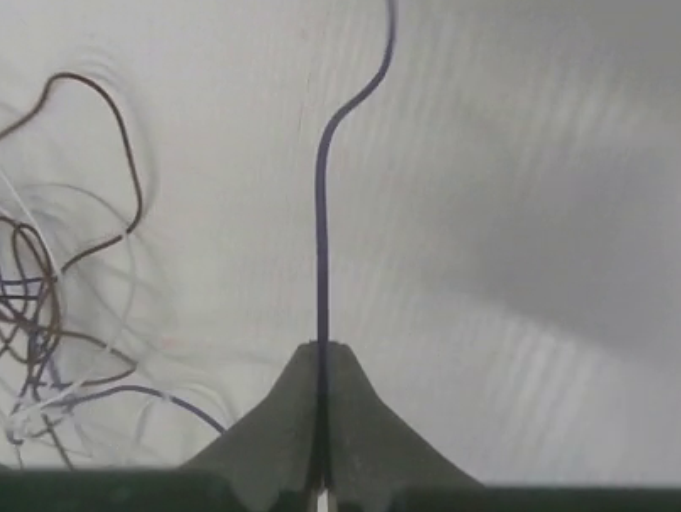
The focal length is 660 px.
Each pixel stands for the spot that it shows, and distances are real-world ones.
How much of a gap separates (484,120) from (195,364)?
14.2cm

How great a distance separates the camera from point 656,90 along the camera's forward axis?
17.9 cm

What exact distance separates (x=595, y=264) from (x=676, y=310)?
0.025 metres

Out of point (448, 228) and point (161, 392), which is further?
point (161, 392)

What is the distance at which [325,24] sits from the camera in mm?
212

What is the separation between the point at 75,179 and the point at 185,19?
0.080 meters

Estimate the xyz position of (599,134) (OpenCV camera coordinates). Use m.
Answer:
(0.072, -0.034, 0.186)

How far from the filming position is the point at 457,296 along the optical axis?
8.28 inches

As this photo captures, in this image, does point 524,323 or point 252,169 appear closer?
point 524,323

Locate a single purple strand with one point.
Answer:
[325, 232]

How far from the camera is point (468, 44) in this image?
0.642 feet

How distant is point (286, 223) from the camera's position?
0.756ft

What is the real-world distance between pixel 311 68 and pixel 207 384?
12.5 centimetres

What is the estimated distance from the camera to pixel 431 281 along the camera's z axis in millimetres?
213

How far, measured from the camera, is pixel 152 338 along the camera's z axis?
264 millimetres

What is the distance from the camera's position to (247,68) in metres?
0.226

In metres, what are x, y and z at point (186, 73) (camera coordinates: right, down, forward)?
(-0.054, -0.064, 0.236)

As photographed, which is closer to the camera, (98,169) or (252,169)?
(252,169)
